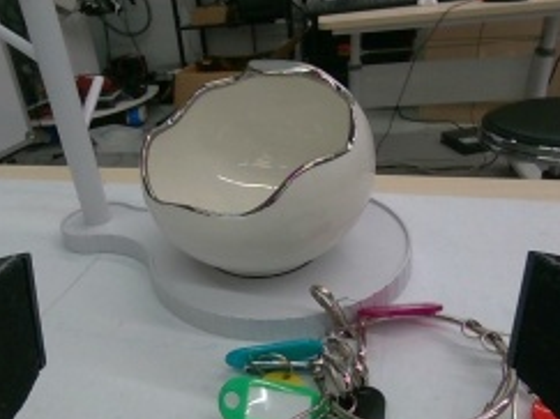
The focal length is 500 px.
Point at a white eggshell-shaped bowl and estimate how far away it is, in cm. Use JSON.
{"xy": [256, 173], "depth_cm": 33.6}
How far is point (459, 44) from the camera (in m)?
2.026
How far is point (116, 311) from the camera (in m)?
0.307
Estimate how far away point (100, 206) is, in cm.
37.6
